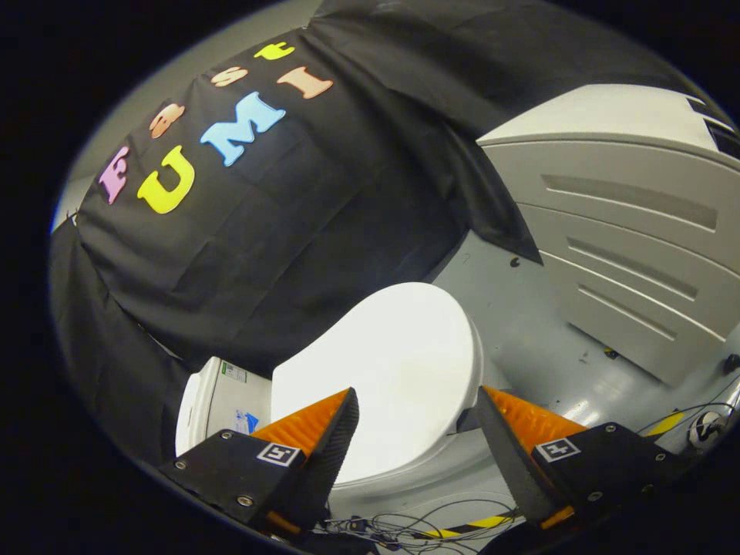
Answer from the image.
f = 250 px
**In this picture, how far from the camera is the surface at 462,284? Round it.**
Around 103 cm.

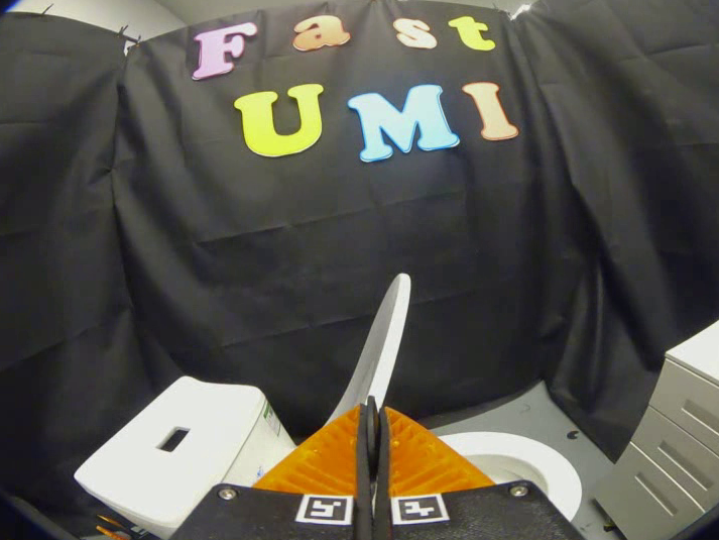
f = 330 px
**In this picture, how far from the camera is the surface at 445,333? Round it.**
Around 119 cm.

